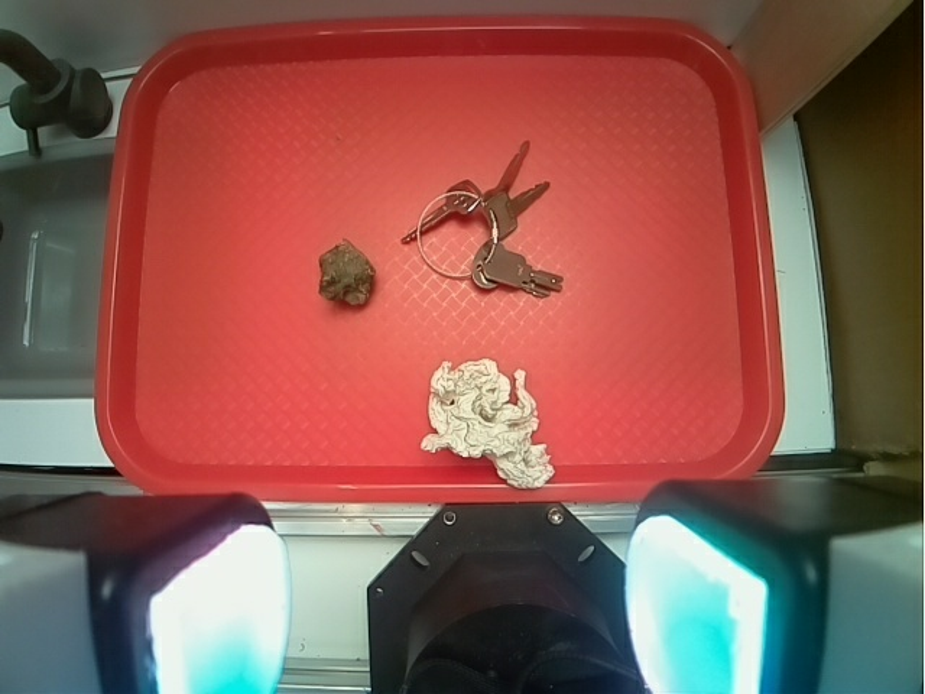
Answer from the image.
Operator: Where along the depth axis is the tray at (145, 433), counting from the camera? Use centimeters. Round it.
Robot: Close to 29 centimeters.
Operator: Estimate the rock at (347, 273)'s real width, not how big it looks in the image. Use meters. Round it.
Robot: I'd put it at 0.03 meters.
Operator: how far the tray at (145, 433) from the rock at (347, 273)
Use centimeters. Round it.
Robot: Looks like 16 centimeters.
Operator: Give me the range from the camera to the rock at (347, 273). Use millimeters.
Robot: It's 271 millimeters away.
